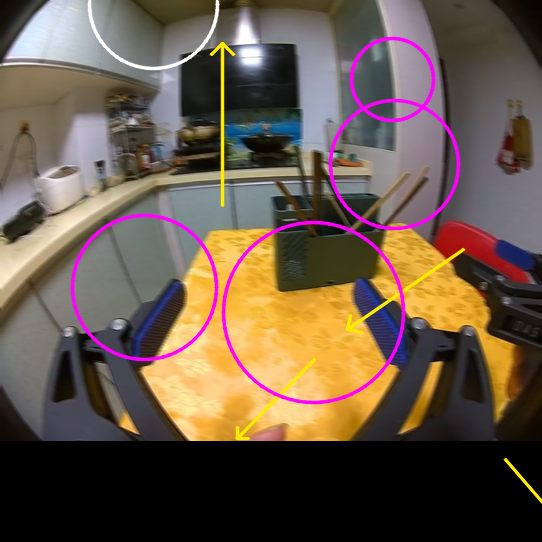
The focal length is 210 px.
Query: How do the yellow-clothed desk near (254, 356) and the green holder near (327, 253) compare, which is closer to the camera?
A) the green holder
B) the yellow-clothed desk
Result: B
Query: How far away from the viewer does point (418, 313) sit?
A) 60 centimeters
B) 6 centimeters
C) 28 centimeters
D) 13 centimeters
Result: C
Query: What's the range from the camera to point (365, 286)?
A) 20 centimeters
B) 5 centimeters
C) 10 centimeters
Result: C
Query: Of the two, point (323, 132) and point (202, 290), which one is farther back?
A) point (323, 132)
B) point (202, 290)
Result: A
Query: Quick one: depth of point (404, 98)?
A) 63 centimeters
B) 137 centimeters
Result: A
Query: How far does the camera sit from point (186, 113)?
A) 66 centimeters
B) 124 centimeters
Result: B
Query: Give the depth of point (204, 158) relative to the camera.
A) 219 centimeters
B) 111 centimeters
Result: B
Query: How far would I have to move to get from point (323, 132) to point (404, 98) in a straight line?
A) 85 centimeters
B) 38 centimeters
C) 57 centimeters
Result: A
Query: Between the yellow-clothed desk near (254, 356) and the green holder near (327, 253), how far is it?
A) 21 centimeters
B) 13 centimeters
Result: A
